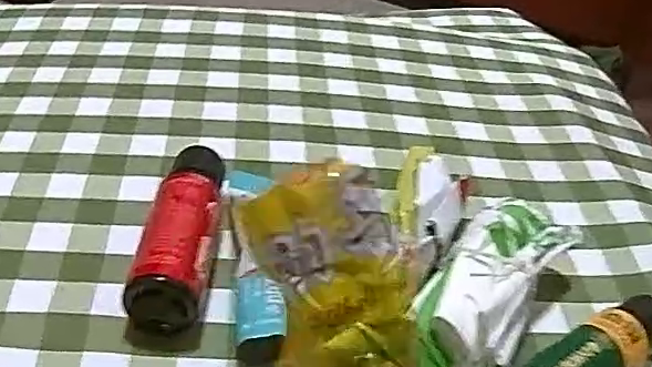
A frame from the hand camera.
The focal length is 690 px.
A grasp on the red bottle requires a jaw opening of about 2.3 cm.
